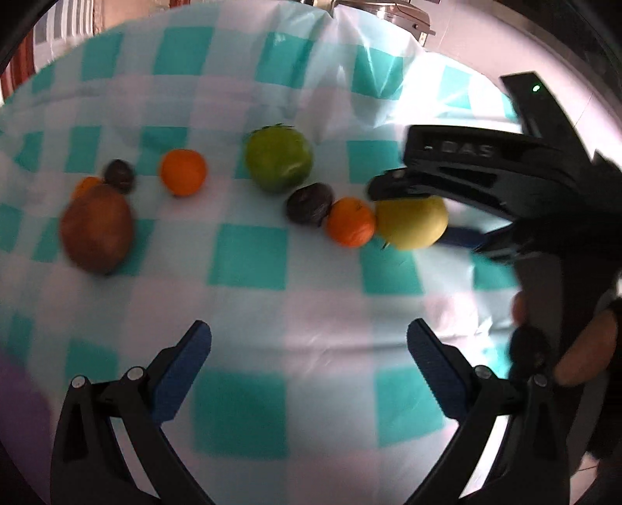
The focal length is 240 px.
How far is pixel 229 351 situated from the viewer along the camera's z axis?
0.439 feet

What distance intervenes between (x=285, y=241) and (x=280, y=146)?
75 millimetres

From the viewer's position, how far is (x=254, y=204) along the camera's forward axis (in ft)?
0.654

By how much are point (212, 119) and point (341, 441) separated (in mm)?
285

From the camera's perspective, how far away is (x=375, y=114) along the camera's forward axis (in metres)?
0.213

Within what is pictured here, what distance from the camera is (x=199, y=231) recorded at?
17.5cm

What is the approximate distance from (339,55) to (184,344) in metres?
0.255

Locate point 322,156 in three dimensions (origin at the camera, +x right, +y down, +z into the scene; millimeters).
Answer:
(13, -101, 229)

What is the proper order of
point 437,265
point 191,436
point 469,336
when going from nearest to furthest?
point 191,436, point 469,336, point 437,265

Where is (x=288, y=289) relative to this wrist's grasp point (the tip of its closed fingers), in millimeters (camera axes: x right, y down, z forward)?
(-15, -12, 34)

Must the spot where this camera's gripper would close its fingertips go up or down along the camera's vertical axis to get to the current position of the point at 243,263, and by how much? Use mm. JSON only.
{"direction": "up", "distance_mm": 29}

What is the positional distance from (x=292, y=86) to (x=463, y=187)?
182 millimetres

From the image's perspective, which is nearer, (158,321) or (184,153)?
(158,321)

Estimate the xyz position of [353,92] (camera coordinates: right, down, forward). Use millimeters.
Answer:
(44, -165, 198)

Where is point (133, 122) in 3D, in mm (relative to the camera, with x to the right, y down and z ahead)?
(-181, -137, 168)

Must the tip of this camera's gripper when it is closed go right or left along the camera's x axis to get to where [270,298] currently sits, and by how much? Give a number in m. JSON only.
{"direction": "left", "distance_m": 0.027}

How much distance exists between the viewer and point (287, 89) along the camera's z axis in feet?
0.627

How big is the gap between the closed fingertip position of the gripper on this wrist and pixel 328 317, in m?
0.031

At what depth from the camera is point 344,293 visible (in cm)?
17.0

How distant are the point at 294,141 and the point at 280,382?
17.4cm

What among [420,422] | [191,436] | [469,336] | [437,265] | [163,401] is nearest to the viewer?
[163,401]

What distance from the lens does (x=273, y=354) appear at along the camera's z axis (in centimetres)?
13.8

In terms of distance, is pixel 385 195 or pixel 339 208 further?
pixel 339 208

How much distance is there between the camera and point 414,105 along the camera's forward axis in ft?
0.668

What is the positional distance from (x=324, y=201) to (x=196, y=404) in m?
0.170

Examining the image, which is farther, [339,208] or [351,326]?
[339,208]

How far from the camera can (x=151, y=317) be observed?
132mm
